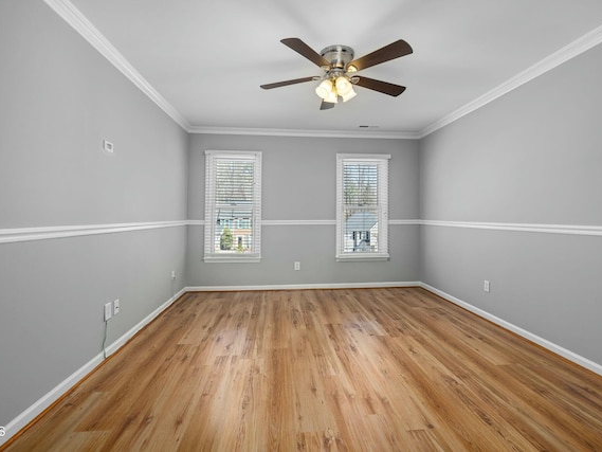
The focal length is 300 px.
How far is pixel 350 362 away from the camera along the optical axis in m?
2.40

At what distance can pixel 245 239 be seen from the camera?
4.79m

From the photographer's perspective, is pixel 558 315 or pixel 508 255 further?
pixel 508 255

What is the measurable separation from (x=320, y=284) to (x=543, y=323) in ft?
9.40

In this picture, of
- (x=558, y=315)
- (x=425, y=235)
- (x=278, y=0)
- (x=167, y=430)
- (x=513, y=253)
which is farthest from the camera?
(x=425, y=235)

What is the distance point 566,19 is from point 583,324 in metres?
2.27

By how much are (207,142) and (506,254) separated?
4.23 m

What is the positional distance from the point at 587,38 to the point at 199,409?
379 cm

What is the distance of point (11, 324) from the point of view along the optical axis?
1.60 metres

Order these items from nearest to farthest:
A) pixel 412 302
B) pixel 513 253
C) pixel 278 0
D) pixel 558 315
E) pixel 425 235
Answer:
pixel 278 0 < pixel 558 315 < pixel 513 253 < pixel 412 302 < pixel 425 235

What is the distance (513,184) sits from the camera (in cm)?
302

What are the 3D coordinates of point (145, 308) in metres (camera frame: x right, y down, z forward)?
(-1.65, 0.88, 3.25)

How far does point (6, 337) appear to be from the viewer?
5.17 feet

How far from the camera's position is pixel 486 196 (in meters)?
3.43

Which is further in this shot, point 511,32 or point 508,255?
point 508,255

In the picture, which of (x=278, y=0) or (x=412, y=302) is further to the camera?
(x=412, y=302)

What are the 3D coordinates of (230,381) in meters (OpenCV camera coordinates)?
(-0.50, 1.10, 2.14)

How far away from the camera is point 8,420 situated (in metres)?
1.59

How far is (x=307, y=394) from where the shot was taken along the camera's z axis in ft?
6.46

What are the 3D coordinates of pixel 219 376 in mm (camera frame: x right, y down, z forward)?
(-591, 1095, 2216)

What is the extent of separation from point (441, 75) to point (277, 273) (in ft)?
11.1

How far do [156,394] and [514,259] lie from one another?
3.36 metres

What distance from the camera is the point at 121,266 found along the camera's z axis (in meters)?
2.75
